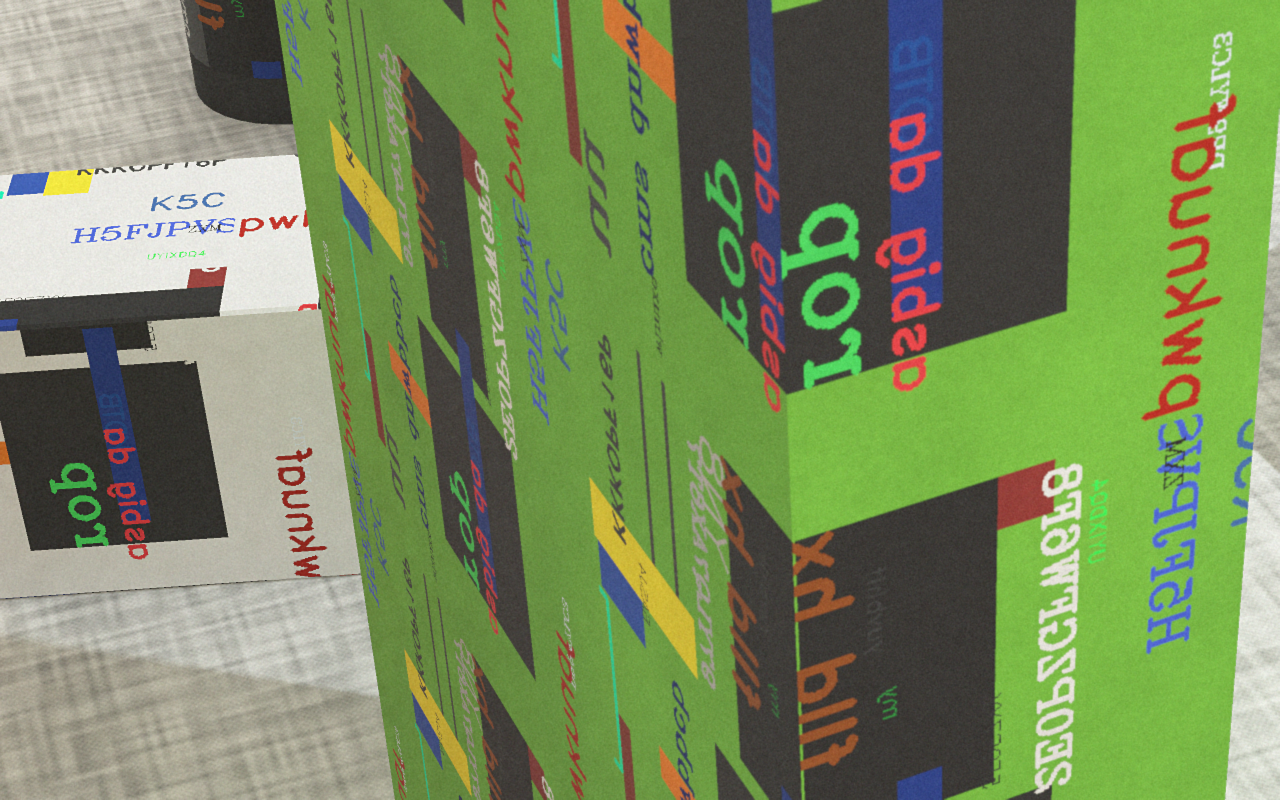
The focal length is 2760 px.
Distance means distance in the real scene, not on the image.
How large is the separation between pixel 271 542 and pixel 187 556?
0.02 metres

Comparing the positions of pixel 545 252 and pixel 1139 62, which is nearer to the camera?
pixel 1139 62

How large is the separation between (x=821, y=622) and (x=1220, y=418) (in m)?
0.05

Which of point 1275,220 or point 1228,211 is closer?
point 1228,211

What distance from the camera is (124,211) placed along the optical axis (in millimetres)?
618

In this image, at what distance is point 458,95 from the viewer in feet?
1.18

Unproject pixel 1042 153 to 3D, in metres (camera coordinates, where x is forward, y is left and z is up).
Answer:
(0.274, -0.040, 0.024)

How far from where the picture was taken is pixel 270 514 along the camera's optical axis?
0.61 m

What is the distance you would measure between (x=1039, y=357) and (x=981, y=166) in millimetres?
26

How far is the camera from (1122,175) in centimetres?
28.0

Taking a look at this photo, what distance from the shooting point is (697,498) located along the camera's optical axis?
0.31 m

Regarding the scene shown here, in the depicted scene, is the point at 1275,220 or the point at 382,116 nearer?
the point at 382,116

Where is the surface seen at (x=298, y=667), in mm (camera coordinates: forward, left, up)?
(596, 74, -58)

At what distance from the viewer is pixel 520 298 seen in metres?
0.36

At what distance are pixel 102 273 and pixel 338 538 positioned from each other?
0.08m

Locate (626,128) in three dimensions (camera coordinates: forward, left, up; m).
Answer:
(0.301, 0.001, 0.030)

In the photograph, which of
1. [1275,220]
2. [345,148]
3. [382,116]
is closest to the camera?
[382,116]

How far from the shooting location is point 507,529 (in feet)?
1.31

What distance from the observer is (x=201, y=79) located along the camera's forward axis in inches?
31.80

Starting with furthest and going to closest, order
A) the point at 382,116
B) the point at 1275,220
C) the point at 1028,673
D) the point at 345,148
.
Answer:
the point at 1275,220 → the point at 345,148 → the point at 382,116 → the point at 1028,673

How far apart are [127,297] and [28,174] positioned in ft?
0.21

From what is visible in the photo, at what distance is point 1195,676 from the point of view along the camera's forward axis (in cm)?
32.4

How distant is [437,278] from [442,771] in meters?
0.13
